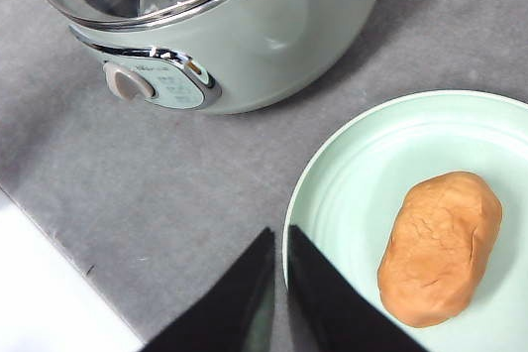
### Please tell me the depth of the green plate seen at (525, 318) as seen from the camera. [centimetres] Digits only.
25.3

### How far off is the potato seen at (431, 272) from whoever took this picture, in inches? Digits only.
9.1

